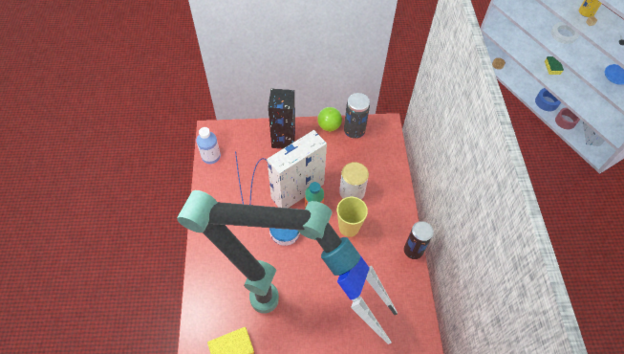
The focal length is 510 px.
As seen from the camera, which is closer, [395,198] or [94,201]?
[395,198]

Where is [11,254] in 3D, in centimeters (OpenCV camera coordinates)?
(-127.2, 33.1, 212.3)

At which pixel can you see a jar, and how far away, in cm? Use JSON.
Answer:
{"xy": [356, 115], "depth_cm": 148.7}

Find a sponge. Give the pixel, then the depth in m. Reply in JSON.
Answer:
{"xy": [230, 347], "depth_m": 1.243}

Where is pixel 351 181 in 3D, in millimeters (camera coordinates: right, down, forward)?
(106, 11, 1389)

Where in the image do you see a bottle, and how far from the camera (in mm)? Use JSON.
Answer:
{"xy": [208, 146], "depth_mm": 1463}

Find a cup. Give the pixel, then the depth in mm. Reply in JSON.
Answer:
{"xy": [351, 214], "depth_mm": 1432}

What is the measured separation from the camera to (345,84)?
1.992 meters

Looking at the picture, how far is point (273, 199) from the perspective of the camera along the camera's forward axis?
1.465 m

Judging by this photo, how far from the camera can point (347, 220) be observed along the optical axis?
144.7 centimetres

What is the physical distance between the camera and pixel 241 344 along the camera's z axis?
124.6cm

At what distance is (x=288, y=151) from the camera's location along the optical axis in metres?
1.310

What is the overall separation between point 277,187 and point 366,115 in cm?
35.8

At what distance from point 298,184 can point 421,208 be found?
39.5 cm

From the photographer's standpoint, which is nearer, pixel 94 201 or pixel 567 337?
pixel 567 337

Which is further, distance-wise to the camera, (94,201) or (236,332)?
(94,201)

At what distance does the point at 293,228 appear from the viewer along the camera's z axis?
105.8 cm

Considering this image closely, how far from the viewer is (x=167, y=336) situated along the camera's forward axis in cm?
196.9

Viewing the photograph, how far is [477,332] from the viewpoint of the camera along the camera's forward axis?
111.6 cm

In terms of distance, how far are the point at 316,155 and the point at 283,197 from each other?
156 millimetres

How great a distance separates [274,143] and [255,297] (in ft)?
1.588
